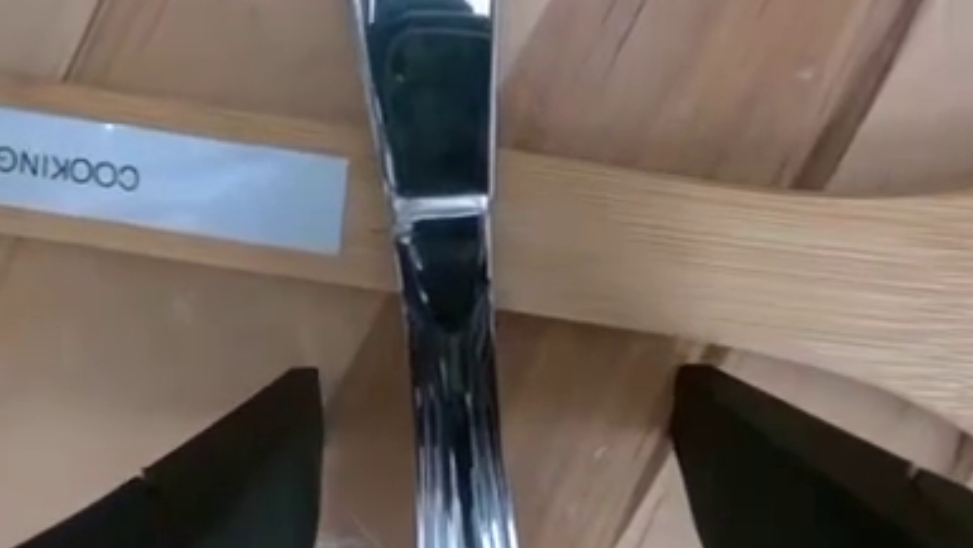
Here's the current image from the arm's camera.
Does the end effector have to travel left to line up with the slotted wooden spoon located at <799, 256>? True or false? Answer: False
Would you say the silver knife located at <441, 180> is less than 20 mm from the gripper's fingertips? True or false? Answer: False
